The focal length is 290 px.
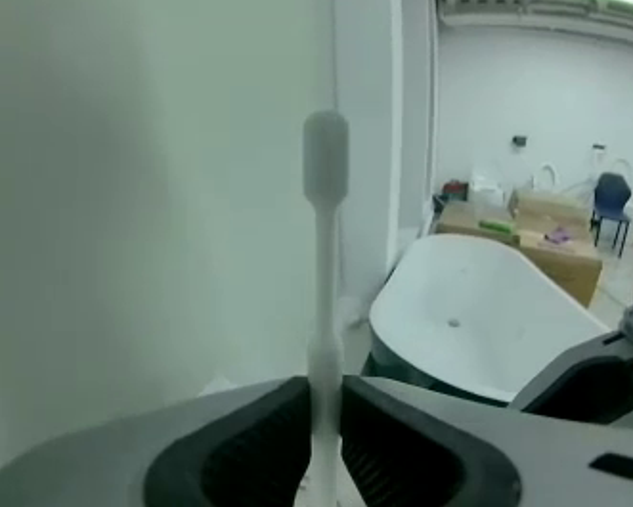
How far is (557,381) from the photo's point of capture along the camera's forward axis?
0.147 meters

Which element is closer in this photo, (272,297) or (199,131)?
(199,131)

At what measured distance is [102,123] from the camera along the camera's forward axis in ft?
0.813

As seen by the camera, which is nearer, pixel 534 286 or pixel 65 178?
pixel 65 178

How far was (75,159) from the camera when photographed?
0.231 m

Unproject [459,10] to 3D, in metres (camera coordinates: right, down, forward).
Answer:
(1.690, -2.840, 2.519)

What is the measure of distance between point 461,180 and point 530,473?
392.7 centimetres

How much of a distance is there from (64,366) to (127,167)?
231 mm

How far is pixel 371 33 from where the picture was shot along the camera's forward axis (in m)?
0.768

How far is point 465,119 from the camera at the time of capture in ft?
10.144

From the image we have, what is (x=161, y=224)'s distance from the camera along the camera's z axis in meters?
0.354

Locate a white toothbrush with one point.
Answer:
[324,249]

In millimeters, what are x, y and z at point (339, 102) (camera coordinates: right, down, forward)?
(78, -517, 908)

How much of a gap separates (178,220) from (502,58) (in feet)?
13.209

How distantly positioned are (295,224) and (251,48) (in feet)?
1.411

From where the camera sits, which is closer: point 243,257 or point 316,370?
point 316,370

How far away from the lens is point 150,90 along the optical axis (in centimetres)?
29.1

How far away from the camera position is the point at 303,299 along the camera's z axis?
85.5cm
